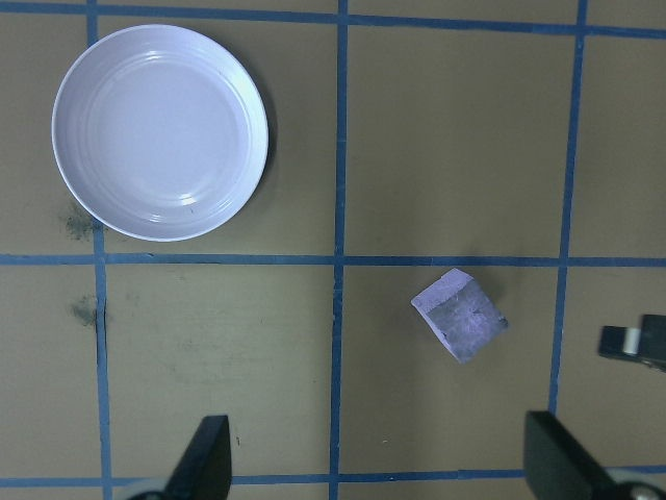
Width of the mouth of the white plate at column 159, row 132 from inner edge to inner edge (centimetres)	18.8 cm
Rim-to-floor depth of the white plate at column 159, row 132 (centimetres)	2.2 cm
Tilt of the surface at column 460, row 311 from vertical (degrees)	89 deg
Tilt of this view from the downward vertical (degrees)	7 deg
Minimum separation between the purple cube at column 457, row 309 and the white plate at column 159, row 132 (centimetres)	19.0 cm
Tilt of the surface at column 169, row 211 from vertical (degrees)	71 deg
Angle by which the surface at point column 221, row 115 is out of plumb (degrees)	87 deg
